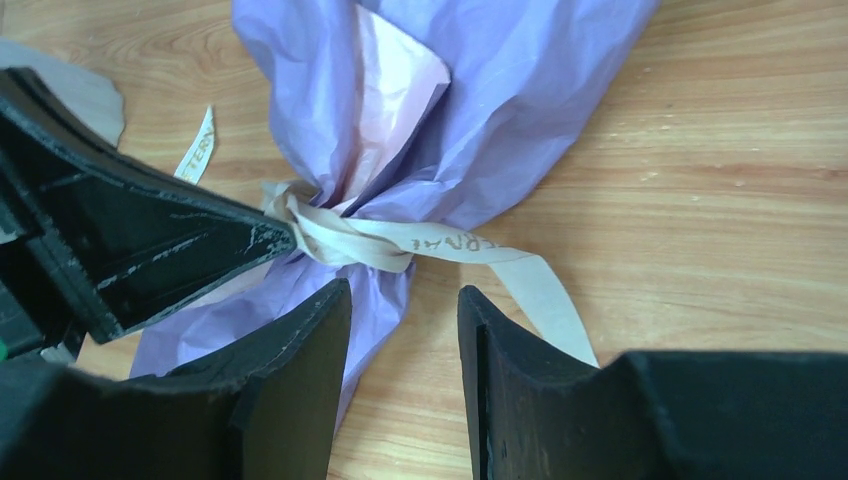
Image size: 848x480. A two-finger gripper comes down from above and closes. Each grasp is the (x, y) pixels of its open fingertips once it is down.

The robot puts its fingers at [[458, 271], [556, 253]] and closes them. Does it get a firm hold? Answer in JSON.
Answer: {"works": true}

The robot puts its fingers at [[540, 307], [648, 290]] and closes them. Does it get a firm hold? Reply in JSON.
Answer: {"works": false, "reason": "misses"}

